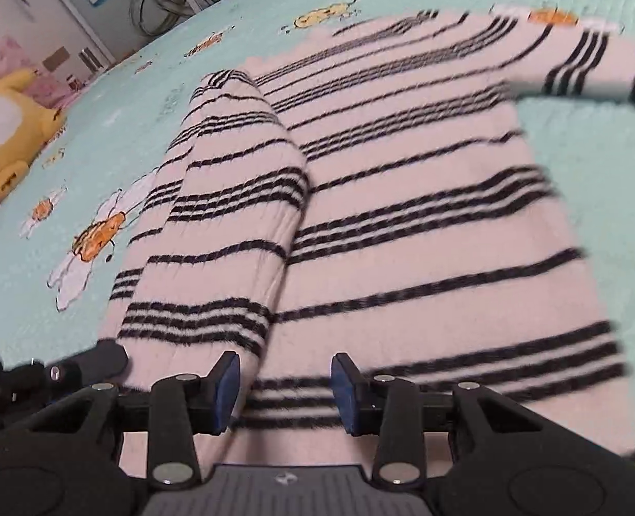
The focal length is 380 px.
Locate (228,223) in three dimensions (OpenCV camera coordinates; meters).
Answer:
(-0.053, -0.021, 0.226)

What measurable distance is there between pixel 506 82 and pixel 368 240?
0.526 ft

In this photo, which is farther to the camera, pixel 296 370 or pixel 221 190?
pixel 221 190

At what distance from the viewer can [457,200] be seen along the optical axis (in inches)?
7.74

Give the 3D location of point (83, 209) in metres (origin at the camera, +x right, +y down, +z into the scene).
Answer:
(-0.313, -0.068, 0.450)

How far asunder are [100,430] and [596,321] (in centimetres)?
17.6

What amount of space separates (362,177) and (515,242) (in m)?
0.103

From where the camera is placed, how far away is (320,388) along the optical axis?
162mm

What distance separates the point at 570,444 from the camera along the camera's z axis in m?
0.054

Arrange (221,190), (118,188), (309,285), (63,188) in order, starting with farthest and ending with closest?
(63,188)
(118,188)
(221,190)
(309,285)

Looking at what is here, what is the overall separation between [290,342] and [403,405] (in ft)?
0.344

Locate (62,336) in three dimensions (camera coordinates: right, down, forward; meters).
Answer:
(-0.231, 0.071, 0.292)

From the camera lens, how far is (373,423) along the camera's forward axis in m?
0.095

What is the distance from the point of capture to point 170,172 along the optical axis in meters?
0.306

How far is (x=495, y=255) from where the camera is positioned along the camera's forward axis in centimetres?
17.2

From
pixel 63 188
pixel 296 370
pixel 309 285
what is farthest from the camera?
pixel 63 188

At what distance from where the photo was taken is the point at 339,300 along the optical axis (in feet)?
0.630

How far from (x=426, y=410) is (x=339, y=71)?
0.329 metres

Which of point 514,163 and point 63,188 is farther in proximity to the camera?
point 63,188

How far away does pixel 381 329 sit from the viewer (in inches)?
6.82

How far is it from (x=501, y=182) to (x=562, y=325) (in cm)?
8.7

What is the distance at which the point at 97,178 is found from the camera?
1.634 feet
